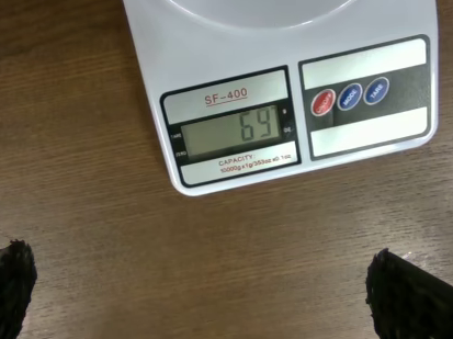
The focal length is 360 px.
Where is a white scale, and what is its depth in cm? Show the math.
Pixel: (185, 10)
Edge pixels: (140, 70), (438, 70)
Apparent size = 438 − 140 = 298 px
Physical size ≈ 15.5 cm
Distance from the camera = focal length × physical size / apparent size = 360 × 15.5 / 298 = 18.7 cm
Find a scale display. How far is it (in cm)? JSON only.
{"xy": [235, 134], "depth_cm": 19.4}
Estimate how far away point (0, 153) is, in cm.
21.5
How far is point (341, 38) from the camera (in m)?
0.180
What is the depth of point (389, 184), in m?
0.219
